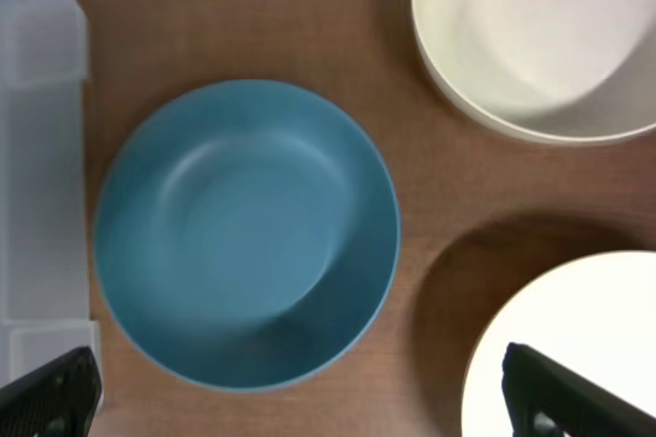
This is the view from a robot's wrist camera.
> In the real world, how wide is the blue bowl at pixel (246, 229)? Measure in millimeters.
It measures about 202 millimeters.
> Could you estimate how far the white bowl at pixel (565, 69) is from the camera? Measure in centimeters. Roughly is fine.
Maybe 30 centimeters.
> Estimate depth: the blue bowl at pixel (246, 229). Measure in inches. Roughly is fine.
It's 12 inches away.
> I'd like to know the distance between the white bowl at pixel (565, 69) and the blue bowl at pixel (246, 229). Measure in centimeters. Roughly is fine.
Roughly 27 centimeters in a straight line.
